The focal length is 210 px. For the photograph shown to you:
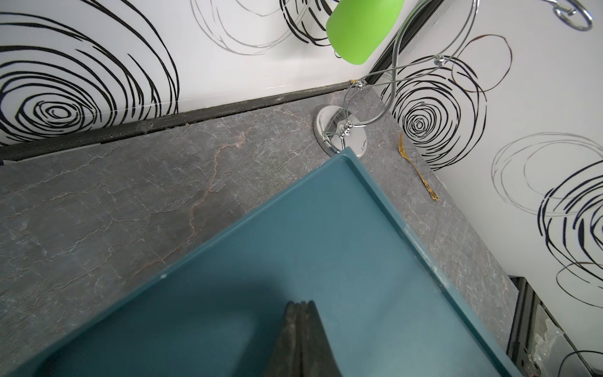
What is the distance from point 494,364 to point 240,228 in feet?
0.59

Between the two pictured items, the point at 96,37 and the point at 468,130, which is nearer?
the point at 96,37

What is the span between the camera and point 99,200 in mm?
264

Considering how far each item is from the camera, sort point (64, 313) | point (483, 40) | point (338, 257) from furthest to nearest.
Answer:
point (483, 40), point (64, 313), point (338, 257)

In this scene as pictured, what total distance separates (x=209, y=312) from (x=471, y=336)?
0.532 ft

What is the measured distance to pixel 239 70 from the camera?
0.39m

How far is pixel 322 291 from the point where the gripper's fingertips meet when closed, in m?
0.02

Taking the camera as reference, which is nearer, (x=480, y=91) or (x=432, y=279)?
(x=432, y=279)

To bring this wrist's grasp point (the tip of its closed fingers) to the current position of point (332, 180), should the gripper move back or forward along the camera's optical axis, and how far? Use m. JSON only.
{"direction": "forward", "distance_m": 0.042}

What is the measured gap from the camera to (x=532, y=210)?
21.69 inches

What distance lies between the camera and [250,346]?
8.9cm

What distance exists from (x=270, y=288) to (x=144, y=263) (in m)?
0.24

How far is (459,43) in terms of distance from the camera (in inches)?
21.42

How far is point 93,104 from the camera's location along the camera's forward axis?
290mm

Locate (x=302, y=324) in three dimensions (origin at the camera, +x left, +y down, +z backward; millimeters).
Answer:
(-1, 45, -76)

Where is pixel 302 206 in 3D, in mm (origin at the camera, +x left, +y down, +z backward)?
(-2, 8, -121)

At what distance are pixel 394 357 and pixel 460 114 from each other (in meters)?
0.69

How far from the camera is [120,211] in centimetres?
26.9

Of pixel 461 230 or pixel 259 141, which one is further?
pixel 461 230

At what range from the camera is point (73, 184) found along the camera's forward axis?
260 millimetres

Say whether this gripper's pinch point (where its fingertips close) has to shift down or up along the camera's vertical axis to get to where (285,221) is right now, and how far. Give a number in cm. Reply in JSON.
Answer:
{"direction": "up", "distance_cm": 3.5}

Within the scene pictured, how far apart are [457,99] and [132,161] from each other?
76.5 cm

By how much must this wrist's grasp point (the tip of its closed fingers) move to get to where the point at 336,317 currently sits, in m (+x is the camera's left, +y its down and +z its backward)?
(-0.019, 0.009, -0.011)

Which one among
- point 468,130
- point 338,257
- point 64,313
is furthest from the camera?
point 468,130

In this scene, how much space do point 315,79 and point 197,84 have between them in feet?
0.98

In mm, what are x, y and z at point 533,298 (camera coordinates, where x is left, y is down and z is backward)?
(-660, 284, -591)

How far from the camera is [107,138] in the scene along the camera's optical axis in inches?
12.04
